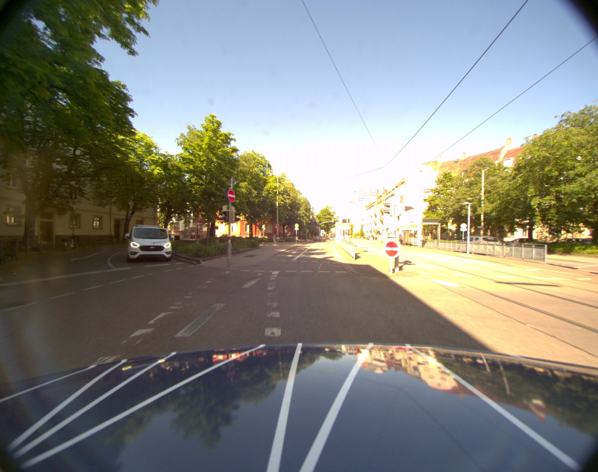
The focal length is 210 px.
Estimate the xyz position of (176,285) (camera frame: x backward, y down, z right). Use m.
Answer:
(-6.80, 1.54, -4.01)

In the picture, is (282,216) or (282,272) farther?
(282,216)

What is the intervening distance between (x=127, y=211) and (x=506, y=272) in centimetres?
3649

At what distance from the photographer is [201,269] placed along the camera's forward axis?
1034cm

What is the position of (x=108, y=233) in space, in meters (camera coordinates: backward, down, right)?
(-28.10, -0.64, -25.68)

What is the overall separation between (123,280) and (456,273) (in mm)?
13840

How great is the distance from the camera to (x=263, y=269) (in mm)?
10381

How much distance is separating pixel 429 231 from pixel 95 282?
62486 mm

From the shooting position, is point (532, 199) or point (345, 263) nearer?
point (345, 263)

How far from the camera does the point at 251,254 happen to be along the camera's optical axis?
54.4 ft

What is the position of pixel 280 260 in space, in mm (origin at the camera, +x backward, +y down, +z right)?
(-13866, 1487, -1325)

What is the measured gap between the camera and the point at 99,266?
10.2m

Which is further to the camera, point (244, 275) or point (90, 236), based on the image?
point (90, 236)

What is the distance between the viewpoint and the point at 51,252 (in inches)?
599

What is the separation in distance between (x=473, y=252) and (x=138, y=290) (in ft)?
68.0

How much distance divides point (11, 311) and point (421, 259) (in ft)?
62.6

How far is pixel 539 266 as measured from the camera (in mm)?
12245

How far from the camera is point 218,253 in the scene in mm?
13538

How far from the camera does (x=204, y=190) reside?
15494mm

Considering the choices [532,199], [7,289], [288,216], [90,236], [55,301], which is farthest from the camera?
[288,216]

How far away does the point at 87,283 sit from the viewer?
23.1 feet

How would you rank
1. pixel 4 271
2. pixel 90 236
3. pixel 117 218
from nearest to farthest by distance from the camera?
pixel 4 271, pixel 90 236, pixel 117 218

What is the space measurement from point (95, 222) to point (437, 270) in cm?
3679
